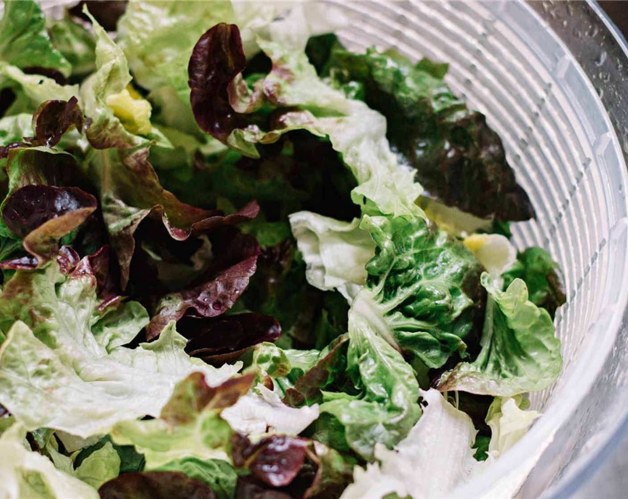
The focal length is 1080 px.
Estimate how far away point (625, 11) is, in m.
0.46
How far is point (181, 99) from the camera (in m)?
0.41
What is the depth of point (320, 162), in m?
0.41
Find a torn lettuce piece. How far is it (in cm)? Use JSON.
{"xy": [307, 113], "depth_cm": 39.1}
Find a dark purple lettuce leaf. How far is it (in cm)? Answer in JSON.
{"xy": [437, 133], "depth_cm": 40.5}
